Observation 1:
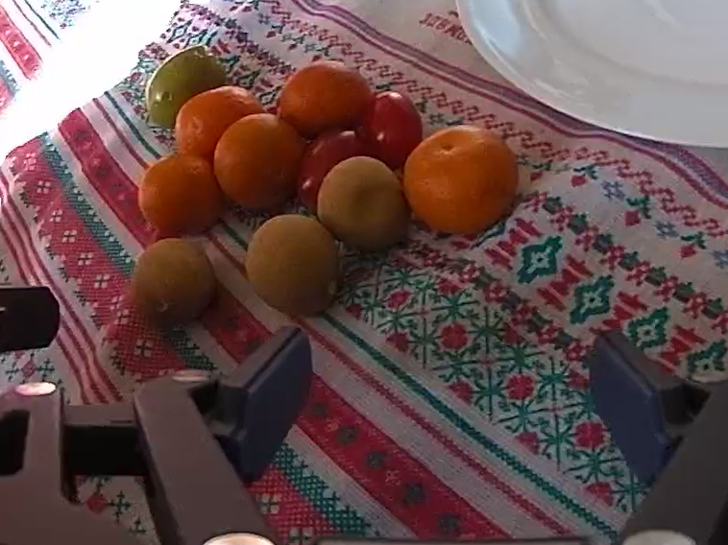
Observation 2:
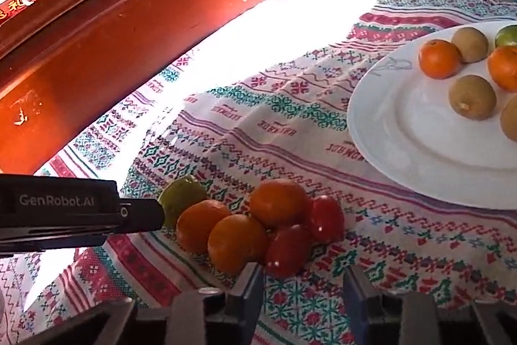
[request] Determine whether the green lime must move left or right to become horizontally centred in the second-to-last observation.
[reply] right
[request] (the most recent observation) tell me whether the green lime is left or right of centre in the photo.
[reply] right
